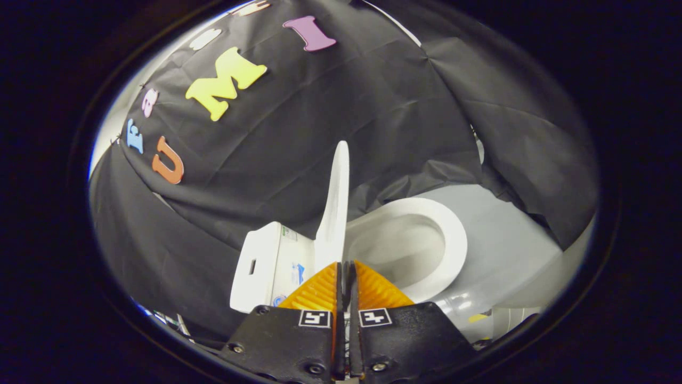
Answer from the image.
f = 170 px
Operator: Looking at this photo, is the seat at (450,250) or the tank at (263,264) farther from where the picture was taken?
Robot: The tank
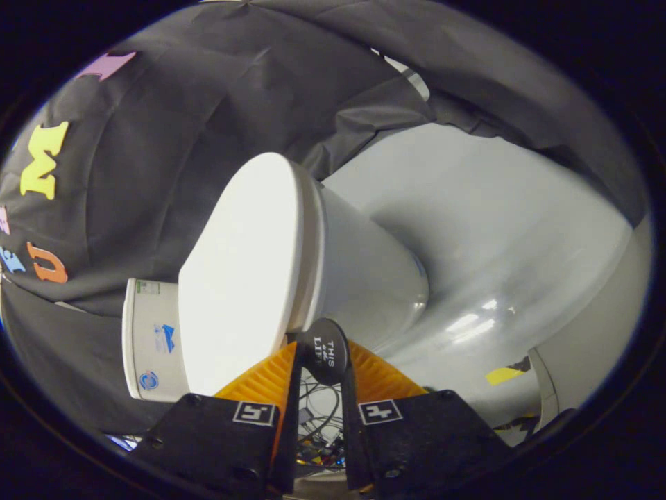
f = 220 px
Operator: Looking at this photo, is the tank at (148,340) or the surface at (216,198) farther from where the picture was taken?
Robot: The surface at (216,198)
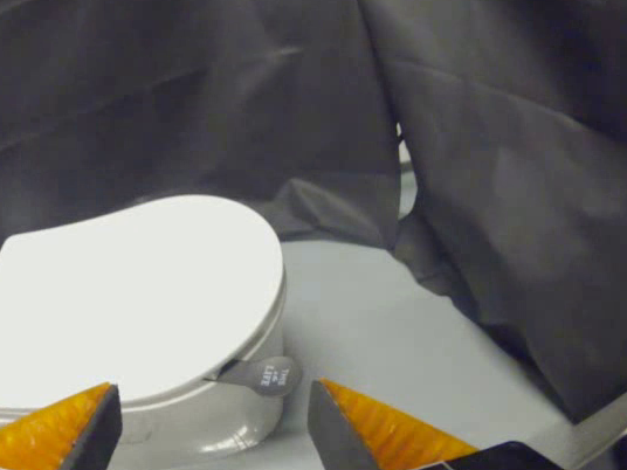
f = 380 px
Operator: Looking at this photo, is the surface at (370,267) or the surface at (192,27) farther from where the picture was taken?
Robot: The surface at (370,267)
